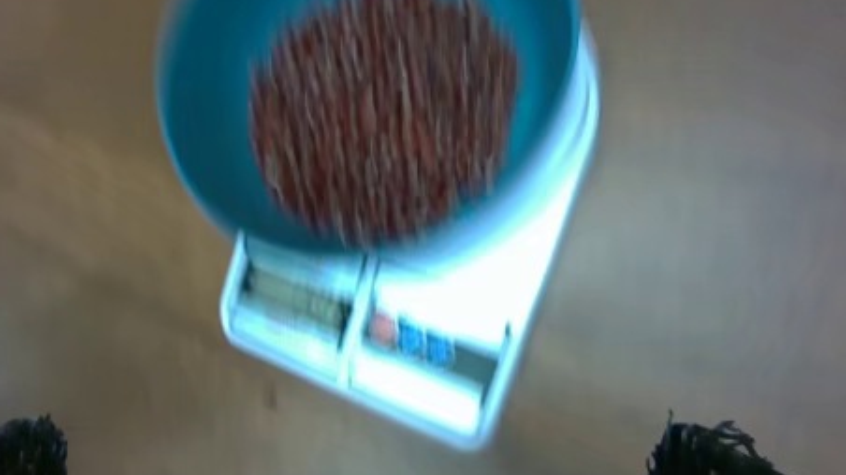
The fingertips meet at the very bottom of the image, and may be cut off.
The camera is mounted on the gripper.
Prompt: Which direction and how far sideways to align the fingertips with the scale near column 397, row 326 in millimetres?
Response: right 16 mm

